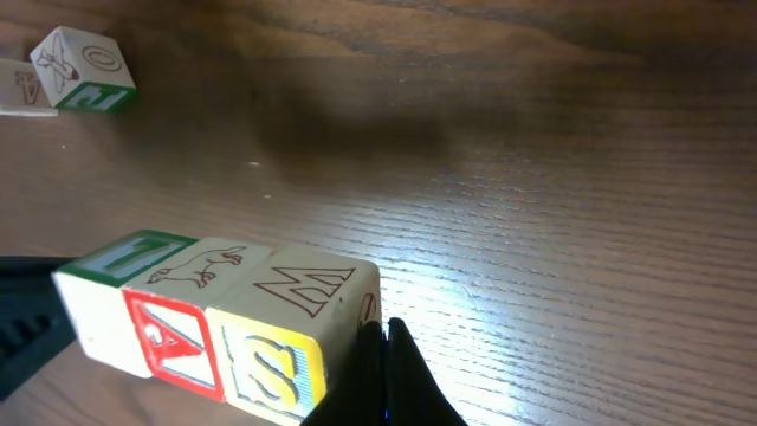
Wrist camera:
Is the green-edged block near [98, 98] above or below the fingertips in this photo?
above

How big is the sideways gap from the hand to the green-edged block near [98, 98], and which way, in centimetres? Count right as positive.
-15.0

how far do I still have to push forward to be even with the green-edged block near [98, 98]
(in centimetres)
13.9

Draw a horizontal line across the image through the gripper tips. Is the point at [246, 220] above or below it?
above

